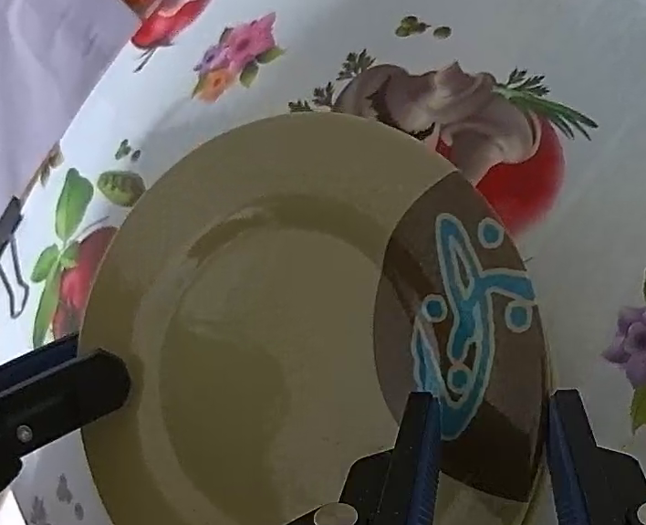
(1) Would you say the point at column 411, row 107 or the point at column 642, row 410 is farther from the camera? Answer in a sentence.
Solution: The point at column 411, row 107 is the more distant one.
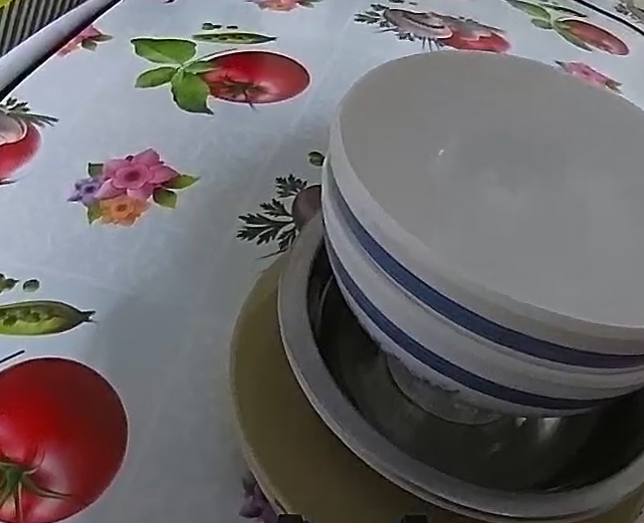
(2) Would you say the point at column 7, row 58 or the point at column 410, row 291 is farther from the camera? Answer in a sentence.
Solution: The point at column 7, row 58 is the more distant one.
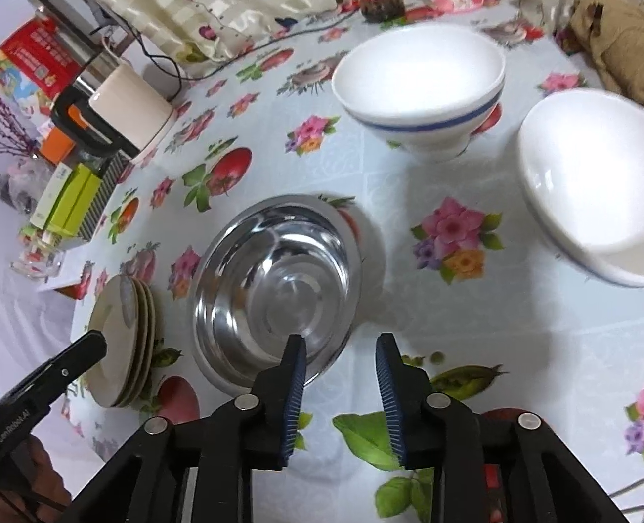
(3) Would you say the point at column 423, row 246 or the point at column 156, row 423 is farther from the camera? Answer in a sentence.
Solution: The point at column 423, row 246 is the more distant one.
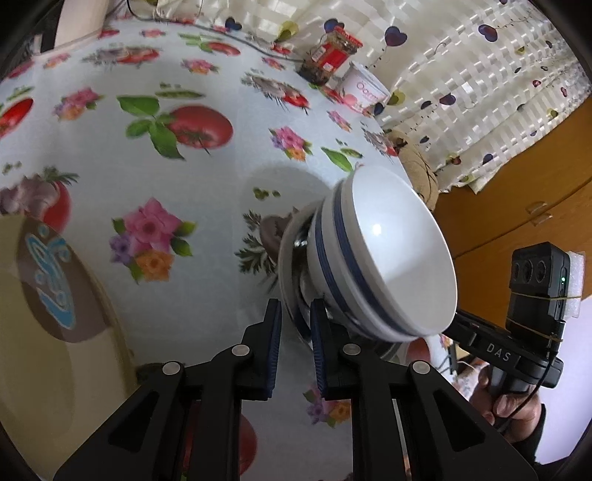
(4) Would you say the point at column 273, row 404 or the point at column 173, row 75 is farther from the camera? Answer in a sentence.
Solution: The point at column 173, row 75 is the more distant one.
